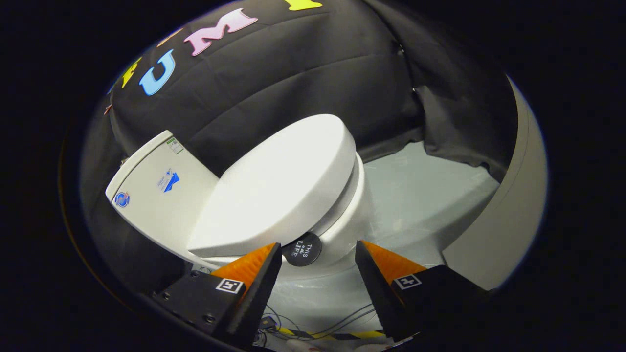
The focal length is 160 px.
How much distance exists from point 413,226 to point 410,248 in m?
0.108

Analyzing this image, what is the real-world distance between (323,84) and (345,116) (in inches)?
8.33

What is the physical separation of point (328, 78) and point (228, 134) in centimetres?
56.2

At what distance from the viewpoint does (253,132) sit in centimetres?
68.8

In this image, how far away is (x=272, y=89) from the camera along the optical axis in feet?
1.843

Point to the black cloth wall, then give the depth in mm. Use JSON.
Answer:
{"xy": [294, 74], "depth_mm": 526}

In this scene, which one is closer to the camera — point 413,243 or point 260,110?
point 413,243

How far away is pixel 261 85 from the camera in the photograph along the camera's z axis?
1.763 ft

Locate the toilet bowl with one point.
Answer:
(345, 230)

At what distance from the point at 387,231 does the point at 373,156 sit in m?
0.532

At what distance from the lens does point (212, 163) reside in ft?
2.470

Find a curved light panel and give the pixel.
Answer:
(518, 205)

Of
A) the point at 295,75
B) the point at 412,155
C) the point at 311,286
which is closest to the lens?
the point at 311,286

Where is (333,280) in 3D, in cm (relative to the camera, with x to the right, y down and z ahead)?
(5.8, 41.5, 44.1)

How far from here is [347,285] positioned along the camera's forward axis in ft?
1.326

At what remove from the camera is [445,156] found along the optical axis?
25.97 inches

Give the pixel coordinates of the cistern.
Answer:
[159, 192]

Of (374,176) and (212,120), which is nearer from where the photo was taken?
(212,120)

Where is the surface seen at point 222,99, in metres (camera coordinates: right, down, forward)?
(-0.435, -0.412, 0.535)

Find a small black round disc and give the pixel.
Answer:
(302,249)

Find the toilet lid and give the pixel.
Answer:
[281,183]

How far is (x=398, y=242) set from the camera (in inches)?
19.14

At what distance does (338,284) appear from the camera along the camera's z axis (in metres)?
0.420
